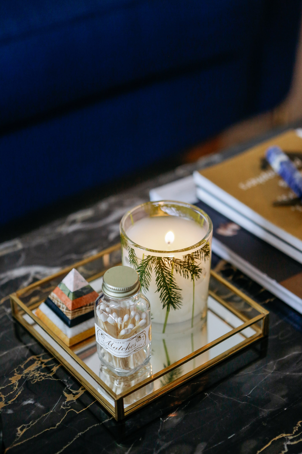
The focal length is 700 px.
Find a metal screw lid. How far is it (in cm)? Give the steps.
Location: (120, 282)
Opposite edges: (102, 285), (138, 279)
Size in pixels = √((138 − 102)² + (285 − 279)²) = 36 px
Real size ≈ 2.9 cm
Depth = focal length × real size ÷ size in pixels = 700 × 2.9 ÷ 36 = 56.4 cm
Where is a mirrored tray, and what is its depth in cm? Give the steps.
Location: (166, 348)
Opposite edges: (14, 316), (264, 336)
Size in pixels = √((264 − 14)² + (336 − 316)²) = 251 px
Real size ≈ 22.9 cm
Depth = focal length × real size ÷ size in pixels = 700 × 22.9 ÷ 251 = 63.9 cm
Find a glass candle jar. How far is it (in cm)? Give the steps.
Location: (170, 260)
Opposite edges: (157, 201), (185, 329)
Size in pixels = √((185 − 157)² + (329 − 201)²) = 131 px
Real size ≈ 11.7 cm
Depth = focal length × real size ÷ size in pixels = 700 × 11.7 ÷ 131 = 62.5 cm
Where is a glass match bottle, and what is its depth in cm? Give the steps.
Location: (123, 322)
Opposite edges: (120, 266), (126, 375)
Size in pixels = √((126 − 120)² + (375 − 266)²) = 109 px
Real size ≈ 9.0 cm
Depth = focal length × real size ÷ size in pixels = 700 × 9.0 ÷ 109 = 57.8 cm
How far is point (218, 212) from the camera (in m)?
0.802
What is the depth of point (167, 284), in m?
0.602
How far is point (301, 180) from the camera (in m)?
0.775
